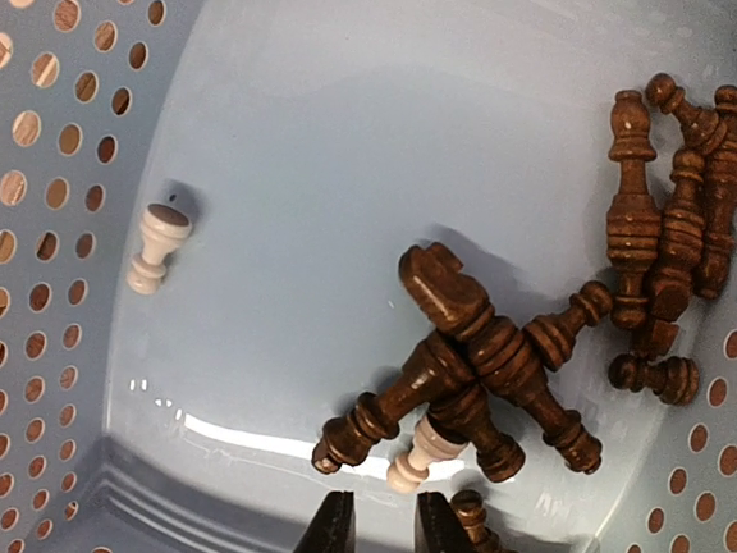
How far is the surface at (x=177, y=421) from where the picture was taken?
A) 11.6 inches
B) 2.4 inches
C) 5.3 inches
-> C
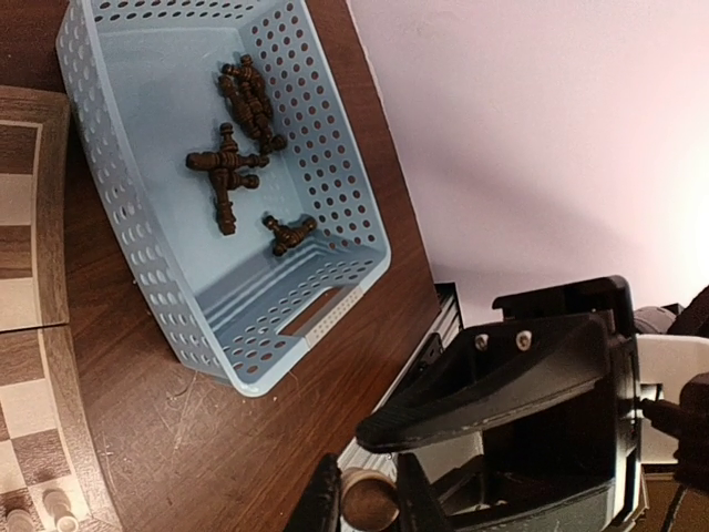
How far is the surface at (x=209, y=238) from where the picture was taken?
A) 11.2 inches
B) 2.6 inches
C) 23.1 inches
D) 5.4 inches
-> A
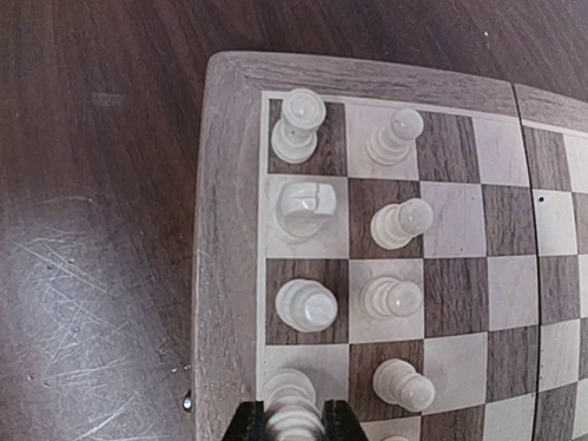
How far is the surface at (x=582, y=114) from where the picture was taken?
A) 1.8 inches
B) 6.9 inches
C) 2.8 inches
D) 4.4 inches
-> B
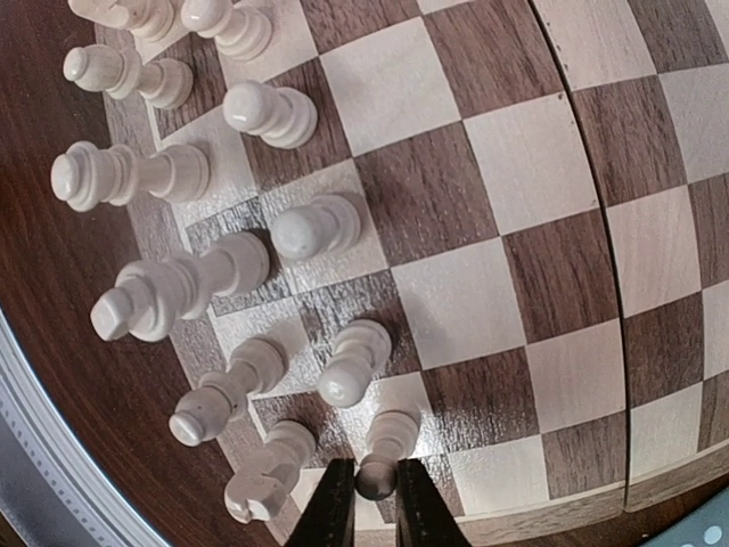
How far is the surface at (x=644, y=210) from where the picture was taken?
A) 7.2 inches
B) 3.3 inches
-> B
